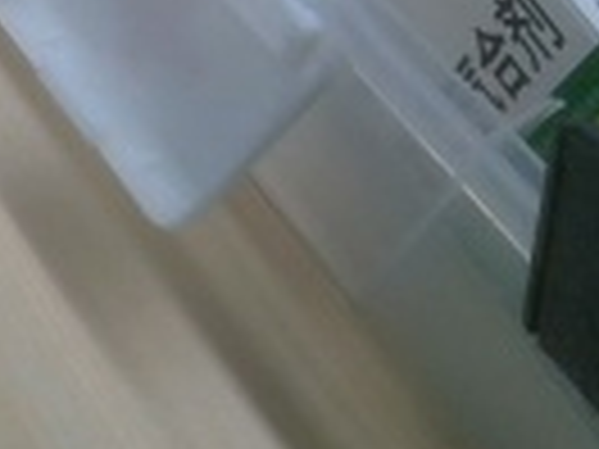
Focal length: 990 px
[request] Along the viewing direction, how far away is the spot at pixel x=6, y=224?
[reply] The camera is 241 millimeters from the spot at pixel x=6, y=224.
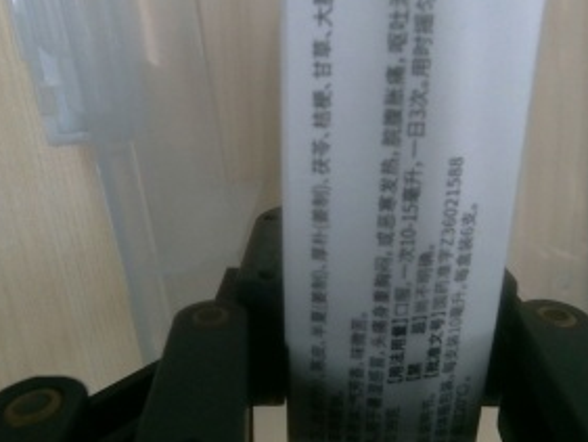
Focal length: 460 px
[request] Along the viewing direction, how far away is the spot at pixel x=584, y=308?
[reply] The camera is 225 millimeters from the spot at pixel x=584, y=308.
